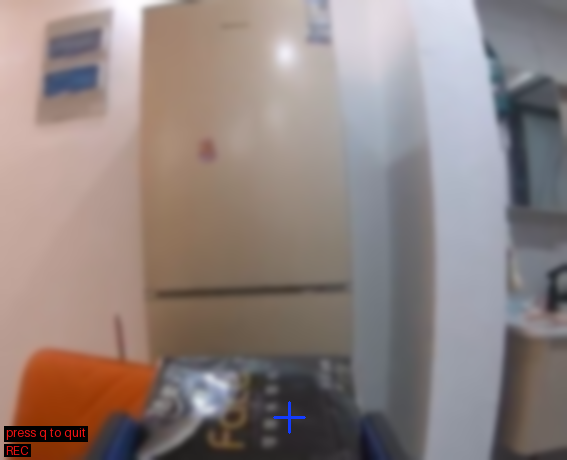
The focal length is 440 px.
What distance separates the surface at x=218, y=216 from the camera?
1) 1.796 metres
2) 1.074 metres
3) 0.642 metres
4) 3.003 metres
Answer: 2
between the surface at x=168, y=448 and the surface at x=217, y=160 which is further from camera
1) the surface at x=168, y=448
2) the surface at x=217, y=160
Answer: 2
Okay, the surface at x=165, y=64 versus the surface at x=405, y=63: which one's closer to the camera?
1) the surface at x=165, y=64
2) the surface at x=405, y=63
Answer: 1
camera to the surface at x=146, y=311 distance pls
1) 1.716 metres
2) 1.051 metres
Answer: 2
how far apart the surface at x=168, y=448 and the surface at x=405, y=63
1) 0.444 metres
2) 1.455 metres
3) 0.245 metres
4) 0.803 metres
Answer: 2
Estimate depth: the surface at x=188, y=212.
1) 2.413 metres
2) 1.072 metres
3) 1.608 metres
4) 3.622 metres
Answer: 2
